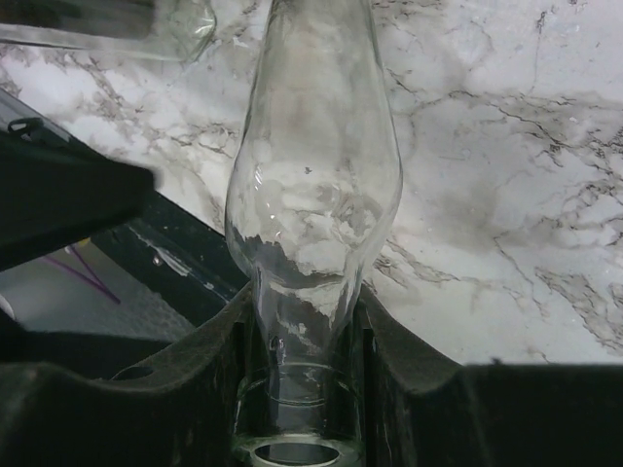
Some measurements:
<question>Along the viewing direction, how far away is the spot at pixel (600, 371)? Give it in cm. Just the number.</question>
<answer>3.3</answer>
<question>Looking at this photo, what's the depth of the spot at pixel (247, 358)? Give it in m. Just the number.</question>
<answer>0.110</answer>
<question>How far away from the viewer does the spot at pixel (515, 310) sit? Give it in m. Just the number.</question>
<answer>0.279</answer>
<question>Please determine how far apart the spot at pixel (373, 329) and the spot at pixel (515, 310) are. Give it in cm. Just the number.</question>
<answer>22.2</answer>
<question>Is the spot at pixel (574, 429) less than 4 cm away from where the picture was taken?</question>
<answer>yes</answer>
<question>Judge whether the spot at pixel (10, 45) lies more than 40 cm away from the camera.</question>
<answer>yes</answer>
